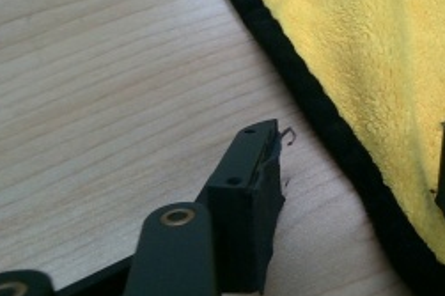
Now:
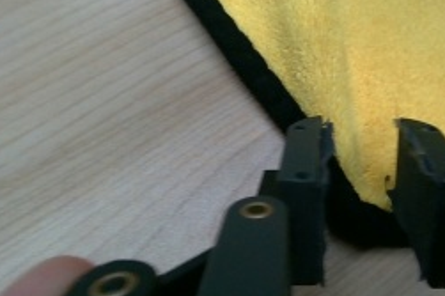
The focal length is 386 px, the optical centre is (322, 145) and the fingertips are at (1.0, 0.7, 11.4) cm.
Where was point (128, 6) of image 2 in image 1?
[172, 45]
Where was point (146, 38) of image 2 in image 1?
[185, 80]
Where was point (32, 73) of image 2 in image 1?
[67, 105]
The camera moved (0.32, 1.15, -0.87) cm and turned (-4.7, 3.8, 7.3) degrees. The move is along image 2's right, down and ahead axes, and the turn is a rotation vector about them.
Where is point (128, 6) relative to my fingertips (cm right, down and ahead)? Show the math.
In image 1: (172, 45)
Lens distortion: small
With the camera's turn undone = (172, 45) rotated by (4.7, -3.8, -7.3) degrees = (123, 30)
Disparity in y = 30 − 6 = 24 px
Pixels from centre = 30 − 145 = -115 px
Depth = (focal length × move down − pixels from centre × move ahead) / disparity = (386 × 1.15 − (-115) × (-0.87)) / 24 = (443.9 − 100.05) / 24 = 343.85 / 24 = 14.3 cm
Right of the camera = (x − centre x) × depth / focal length = (128 − 322) × 14.3 / 386 = -7.2 cm
Down from the camera = (y − centre y) × depth / focal length = (6 − 145) × 14.3 / 386 = -5.1 cm
Offset = (right, down, depth) − fingertips = (-7.2, -5.1, 14.3) − (1.0, 0.7, 11.4) = (-8.2, -5.8, 2.9) cm
Would closing now pinch that exact spot? no
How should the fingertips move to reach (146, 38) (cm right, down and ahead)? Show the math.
In image 1: (185, 80)
Lens distortion: small
With the camera's turn undone = (185, 80) rotated by (4.7, -3.8, -7.3) degrees = (143, 65)
Disparity in y = 65 − 38 = 27 px
Pixels from centre = 65 − 145 = -80 px
Depth = (focal length × move down − pixels from centre × move ahead) / disparity = (386 × 1.15 − (-80) × (-0.87)) / 27 = (443.9 − 69.6) / 27 = 374.3 / 27 = 13.9 cm
Right of the camera = (x − centre x) × depth / focal length = (146 − 322) × 13.9 / 386 = -6.3 cm
Down from the camera = (y − centre y) × depth / focal length = (38 − 145) × 13.9 / 386 = -3.9 cm
Offset = (right, down, depth) − fingertips = (-6.3, -3.9, 13.9) − (1.0, 0.7, 11.4) = (-7.3, -4.6, 2.5) cm
Would closing now pinch that exact spot? no
